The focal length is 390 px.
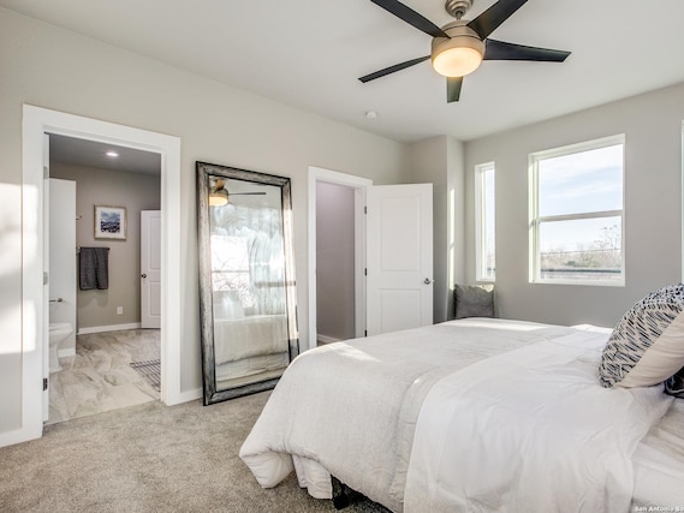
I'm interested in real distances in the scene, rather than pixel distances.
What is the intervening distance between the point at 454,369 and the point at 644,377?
0.61 m

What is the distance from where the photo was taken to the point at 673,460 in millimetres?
913

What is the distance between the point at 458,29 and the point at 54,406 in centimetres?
382

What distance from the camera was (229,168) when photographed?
3.40m

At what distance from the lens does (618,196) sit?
145 inches

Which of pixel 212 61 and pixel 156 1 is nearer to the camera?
pixel 156 1

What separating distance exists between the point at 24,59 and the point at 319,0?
1905mm

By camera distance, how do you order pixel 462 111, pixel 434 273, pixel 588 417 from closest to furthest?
1. pixel 588 417
2. pixel 462 111
3. pixel 434 273

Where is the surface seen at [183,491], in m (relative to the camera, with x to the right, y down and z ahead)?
(-0.77, 1.14, 1.91)

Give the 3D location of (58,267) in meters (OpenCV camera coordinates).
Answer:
(-3.50, 0.13, 4.93)

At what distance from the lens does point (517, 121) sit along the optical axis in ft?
13.7

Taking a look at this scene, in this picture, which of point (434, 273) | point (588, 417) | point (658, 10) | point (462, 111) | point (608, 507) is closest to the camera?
point (608, 507)

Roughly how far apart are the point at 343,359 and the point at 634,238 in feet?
10.7

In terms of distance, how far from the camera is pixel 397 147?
498 cm

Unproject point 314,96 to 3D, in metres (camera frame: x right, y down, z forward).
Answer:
(-0.25, -1.50, 3.65)

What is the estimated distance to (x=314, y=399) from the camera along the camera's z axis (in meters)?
1.70

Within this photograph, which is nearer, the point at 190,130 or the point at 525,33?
the point at 525,33

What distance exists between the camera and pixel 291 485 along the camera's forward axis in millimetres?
1918

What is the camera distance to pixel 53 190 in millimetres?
4888

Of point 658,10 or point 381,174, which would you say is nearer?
point 658,10

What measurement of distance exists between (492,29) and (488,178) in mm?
2966

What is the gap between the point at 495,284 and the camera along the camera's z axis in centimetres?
451

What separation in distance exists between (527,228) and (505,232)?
0.25m
